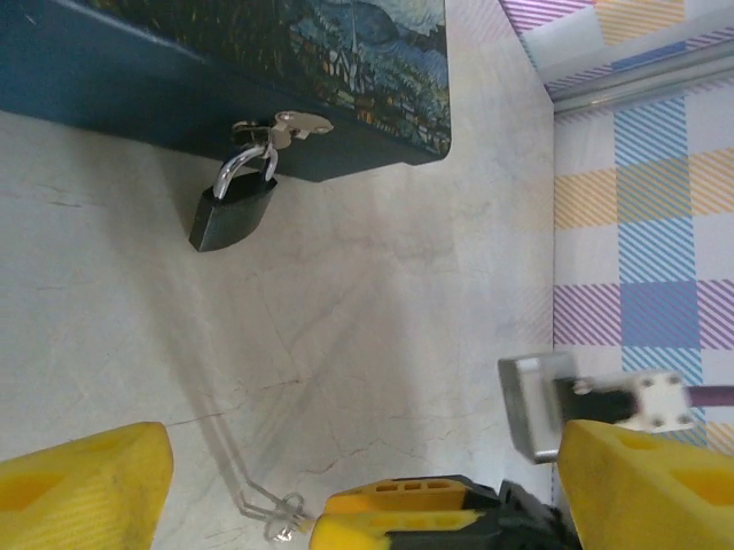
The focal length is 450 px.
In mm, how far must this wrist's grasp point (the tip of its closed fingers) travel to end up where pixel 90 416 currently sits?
106

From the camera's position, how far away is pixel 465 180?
1.311 feet

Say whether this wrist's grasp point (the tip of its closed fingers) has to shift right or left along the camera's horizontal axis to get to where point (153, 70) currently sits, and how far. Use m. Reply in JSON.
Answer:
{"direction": "left", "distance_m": 0.050}

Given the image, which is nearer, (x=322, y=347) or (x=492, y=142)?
(x=322, y=347)

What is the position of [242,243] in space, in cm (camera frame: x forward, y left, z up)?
(20.1, 5.3, 1.5)

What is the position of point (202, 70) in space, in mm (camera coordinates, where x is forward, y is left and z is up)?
(107, 38, 49)

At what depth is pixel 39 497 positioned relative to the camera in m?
0.063

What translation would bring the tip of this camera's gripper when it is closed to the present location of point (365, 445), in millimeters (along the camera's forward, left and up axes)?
(172, -2, -64)

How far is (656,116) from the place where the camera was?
0.643 m

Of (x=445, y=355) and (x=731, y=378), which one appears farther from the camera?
(x=731, y=378)

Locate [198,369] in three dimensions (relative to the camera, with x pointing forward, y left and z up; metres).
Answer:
(0.180, 0.065, -0.037)

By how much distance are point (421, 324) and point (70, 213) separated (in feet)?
0.767

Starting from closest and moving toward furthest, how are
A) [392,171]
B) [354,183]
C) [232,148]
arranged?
[232,148] < [354,183] < [392,171]

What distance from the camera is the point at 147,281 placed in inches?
6.51

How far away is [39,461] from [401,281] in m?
0.249

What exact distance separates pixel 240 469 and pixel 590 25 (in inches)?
25.68

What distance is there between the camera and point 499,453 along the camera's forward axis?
43.4cm

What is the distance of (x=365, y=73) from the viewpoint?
15.3cm

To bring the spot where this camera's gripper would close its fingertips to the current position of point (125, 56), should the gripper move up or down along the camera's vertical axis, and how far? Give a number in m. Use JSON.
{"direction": "up", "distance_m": 0.084}

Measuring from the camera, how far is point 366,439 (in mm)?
267

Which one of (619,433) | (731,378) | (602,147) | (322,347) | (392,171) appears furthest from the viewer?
(602,147)

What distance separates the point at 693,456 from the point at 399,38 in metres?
0.162

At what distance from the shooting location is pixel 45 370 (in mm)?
138

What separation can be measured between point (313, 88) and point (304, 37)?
0.57 inches

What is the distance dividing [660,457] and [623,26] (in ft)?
2.211

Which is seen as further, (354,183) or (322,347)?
(354,183)

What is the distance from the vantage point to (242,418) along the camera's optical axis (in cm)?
19.6
